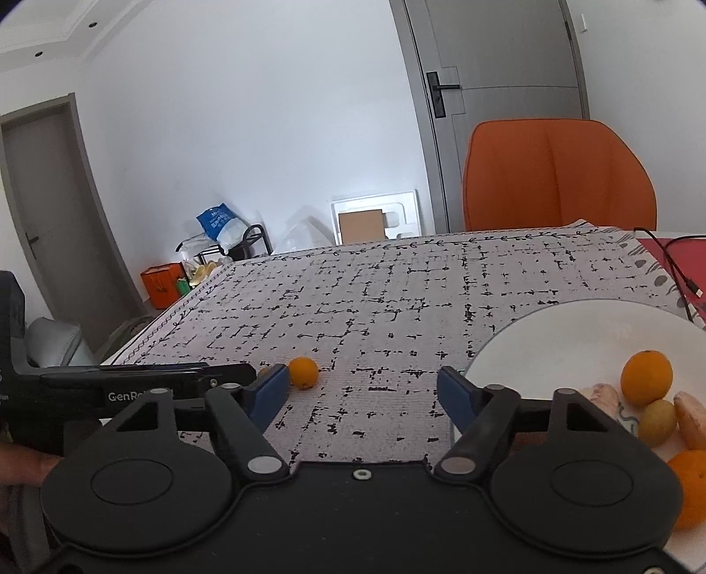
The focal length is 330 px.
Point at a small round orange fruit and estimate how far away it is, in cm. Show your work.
Location: (302, 369)
Opposite edges: (302, 356), (306, 388)
Size in pixels = sqrt((306 - 302)^2 + (388 - 356)^2) = 32 px
Actual size ≈ 2.5 cm
Depth = focal length * actual size / size in pixels = 330 * 2.5 / 32 = 25.8 cm
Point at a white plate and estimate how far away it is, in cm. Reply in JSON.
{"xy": [579, 343], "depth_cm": 19.4}
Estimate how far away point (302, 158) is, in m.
1.669
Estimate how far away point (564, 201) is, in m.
0.617
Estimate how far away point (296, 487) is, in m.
0.051
